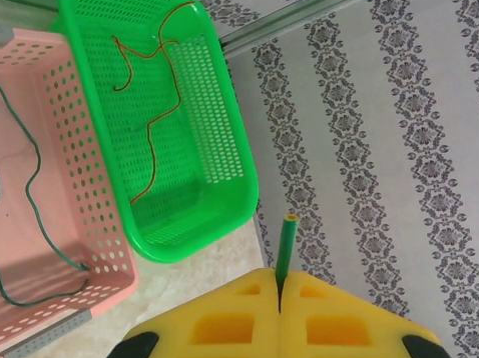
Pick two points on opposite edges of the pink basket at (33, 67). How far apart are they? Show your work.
True span ≈ 30.5 cm
Opposite edges: (50, 33), (50, 341)
Span in the image = 341 − 33 = 308 px
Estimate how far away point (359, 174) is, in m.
0.76
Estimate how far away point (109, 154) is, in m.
0.43
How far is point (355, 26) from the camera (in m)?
0.74
